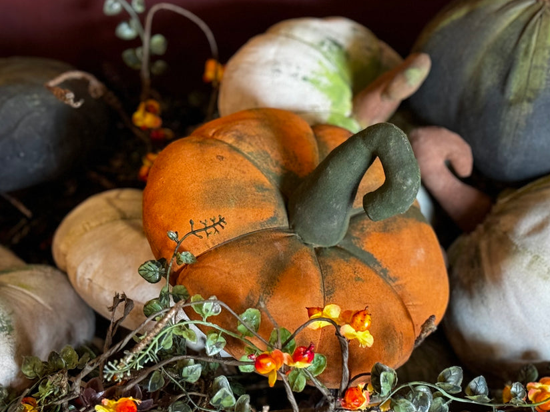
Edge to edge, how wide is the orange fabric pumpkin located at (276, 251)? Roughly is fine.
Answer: 0.14 m
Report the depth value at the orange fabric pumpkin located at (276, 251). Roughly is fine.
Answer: 0.54 m
